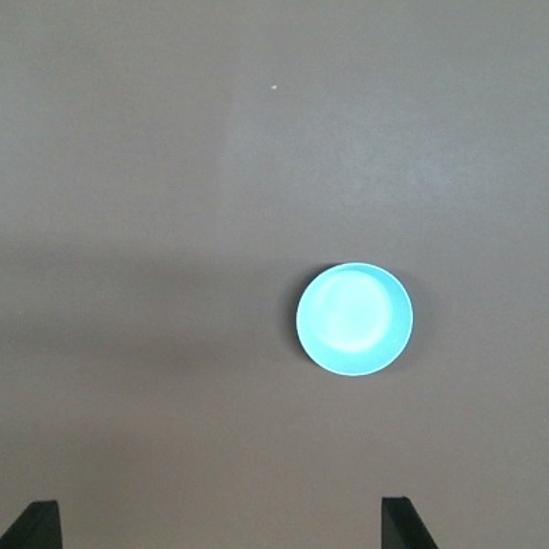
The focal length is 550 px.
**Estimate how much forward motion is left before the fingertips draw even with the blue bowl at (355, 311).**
0.428m.

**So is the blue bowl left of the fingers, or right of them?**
Right.

